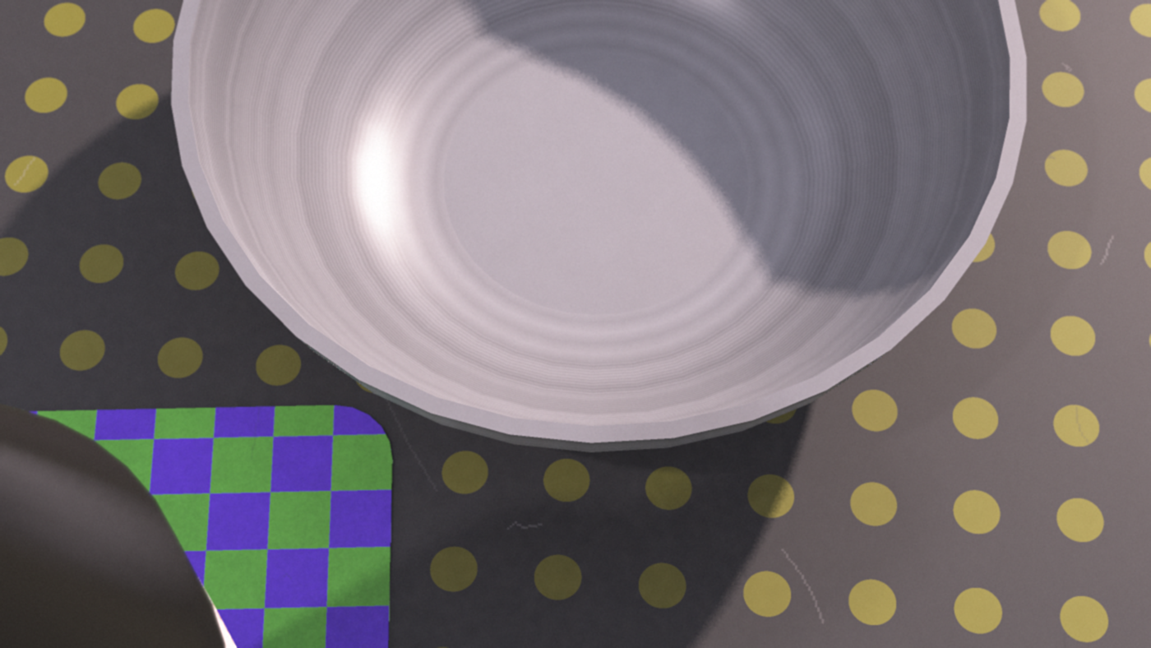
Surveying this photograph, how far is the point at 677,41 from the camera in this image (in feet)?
1.310

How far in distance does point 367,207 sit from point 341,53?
33mm

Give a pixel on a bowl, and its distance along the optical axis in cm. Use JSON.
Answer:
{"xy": [600, 194], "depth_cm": 38.3}

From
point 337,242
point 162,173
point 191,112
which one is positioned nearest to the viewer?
point 191,112

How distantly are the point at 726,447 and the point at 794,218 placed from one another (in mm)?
50

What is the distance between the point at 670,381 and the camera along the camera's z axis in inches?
14.04

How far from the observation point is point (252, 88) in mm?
365

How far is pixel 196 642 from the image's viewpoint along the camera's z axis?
202mm

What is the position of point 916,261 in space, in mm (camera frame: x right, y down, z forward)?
(63, -12, 348)

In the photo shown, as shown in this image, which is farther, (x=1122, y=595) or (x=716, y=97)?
(x=716, y=97)

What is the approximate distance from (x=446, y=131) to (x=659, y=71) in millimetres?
47

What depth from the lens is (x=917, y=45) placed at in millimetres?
372

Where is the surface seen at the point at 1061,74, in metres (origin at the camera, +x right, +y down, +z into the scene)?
(0.103, -0.053, 0.402)

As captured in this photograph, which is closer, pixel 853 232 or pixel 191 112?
pixel 191 112

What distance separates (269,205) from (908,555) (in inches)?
5.37

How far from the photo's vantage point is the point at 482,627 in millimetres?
347

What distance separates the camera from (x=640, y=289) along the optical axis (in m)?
0.374

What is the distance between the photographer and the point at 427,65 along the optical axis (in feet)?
1.294
